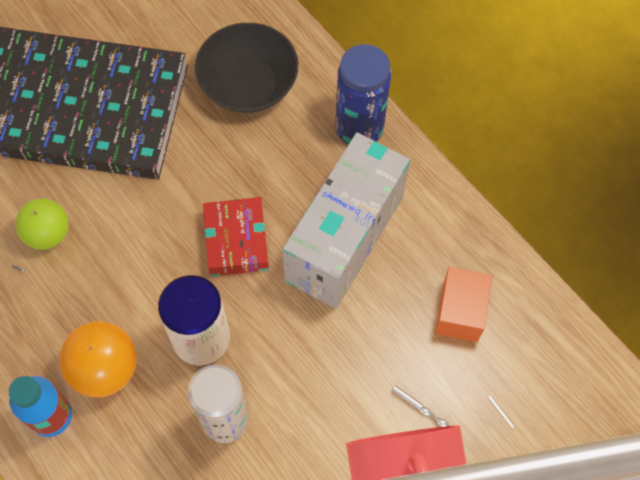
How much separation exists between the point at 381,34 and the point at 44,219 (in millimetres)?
1118

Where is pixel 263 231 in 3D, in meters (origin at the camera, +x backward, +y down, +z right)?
(-1.152, -0.010, -0.066)

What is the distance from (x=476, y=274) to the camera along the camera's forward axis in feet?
3.646

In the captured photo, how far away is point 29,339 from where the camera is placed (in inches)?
44.40

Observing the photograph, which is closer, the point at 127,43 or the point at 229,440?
the point at 229,440

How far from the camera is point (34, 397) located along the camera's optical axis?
3.239 ft

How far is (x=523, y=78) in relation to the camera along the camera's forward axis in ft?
6.657

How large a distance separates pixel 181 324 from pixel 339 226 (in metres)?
0.204

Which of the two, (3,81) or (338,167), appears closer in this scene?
(338,167)

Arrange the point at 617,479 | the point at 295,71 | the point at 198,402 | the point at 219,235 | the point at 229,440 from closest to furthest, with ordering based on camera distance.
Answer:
the point at 617,479 < the point at 198,402 < the point at 229,440 < the point at 219,235 < the point at 295,71

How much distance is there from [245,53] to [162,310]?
16.19 inches

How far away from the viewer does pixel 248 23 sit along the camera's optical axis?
1.250 m

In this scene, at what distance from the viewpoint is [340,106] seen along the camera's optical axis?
116.0 cm

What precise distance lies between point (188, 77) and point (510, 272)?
18.80 inches

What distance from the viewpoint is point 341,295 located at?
1.128 metres

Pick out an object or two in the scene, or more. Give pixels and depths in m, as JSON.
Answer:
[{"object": "can", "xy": [194, 319], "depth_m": 1.011}, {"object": "jar", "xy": [362, 93], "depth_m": 1.112}]

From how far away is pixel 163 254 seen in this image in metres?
1.170

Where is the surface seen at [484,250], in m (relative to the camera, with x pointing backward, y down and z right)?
(-1.175, 0.013, 0.197)
